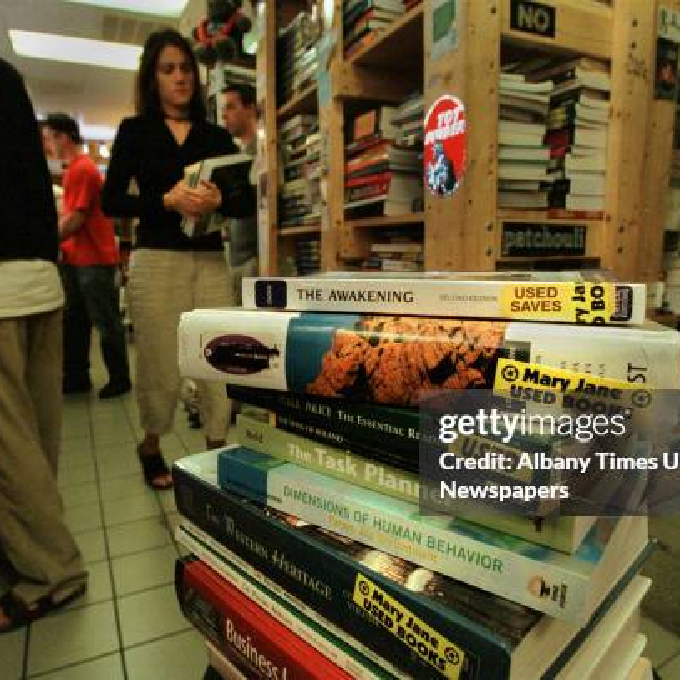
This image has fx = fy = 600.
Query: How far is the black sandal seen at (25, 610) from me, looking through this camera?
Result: ~1.53 m
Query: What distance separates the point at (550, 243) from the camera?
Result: ~1.61 m
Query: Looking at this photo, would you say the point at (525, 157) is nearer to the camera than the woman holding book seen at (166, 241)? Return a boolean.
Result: true
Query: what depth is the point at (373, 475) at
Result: ~0.82 m
